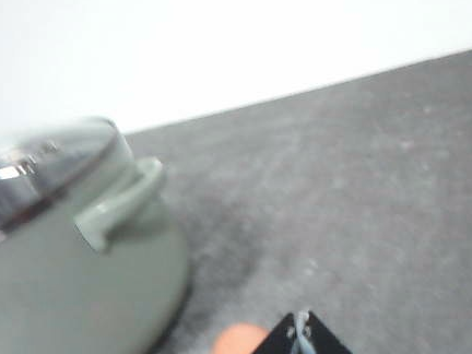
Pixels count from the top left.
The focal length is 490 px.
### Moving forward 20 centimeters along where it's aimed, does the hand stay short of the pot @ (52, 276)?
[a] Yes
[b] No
b

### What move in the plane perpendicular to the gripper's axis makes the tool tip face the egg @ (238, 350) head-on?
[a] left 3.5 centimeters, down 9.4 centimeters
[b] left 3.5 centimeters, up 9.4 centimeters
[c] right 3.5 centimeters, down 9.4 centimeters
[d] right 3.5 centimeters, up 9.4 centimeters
a

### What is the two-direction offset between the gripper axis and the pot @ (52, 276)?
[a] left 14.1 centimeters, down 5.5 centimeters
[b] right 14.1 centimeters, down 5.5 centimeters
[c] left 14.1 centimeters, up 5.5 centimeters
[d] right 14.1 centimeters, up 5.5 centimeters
a

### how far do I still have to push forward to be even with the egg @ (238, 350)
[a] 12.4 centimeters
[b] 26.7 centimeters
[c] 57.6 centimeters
a

